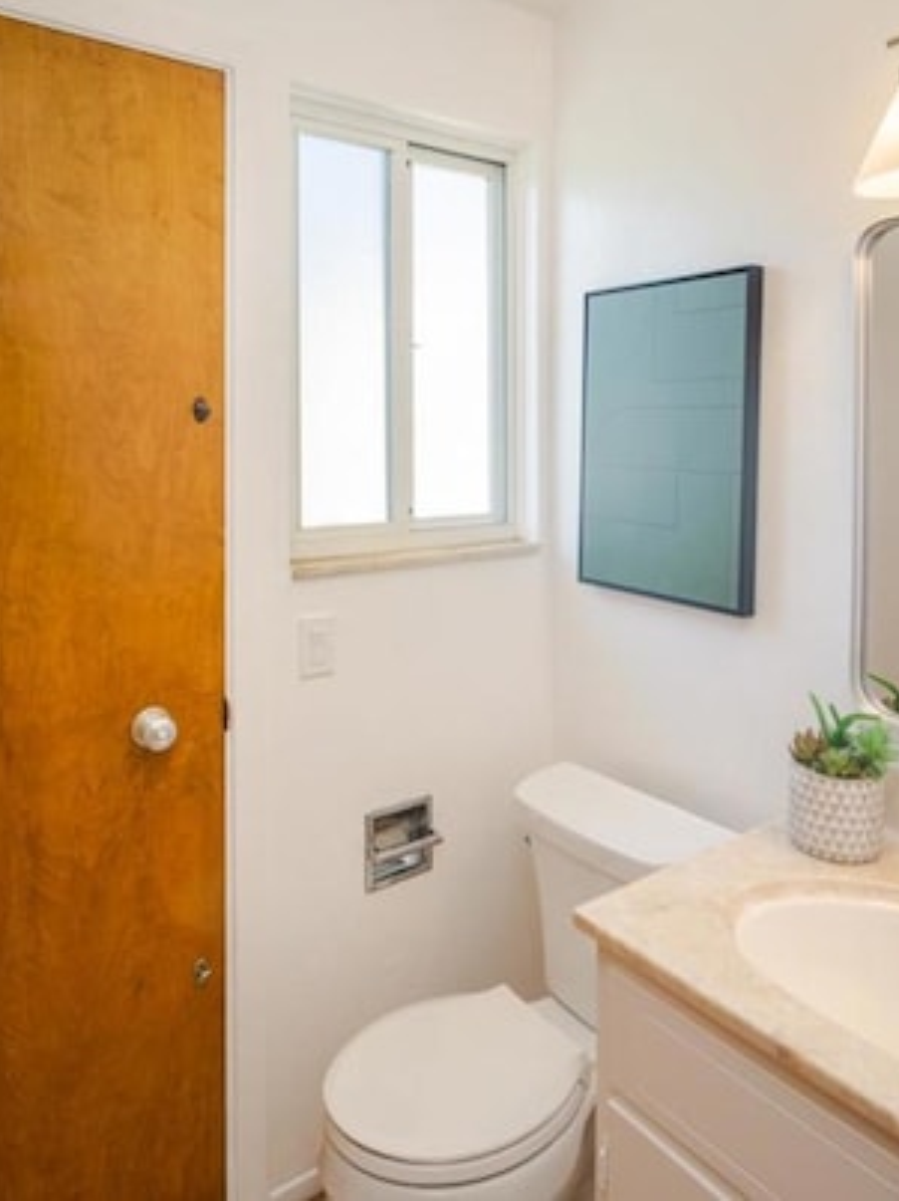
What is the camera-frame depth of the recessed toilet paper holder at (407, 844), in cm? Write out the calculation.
Edge pixels: (430, 796), (366, 891)
True size across the view ≈ 24.1 cm
Size in pixels = √((430 - 366)² + (891 - 796)²) = 115 px
Focal length ≈ 880 px
Distance from the camera = focal length × true size / size in pixels = 880 × 24.1 / 115 = 184.4 cm
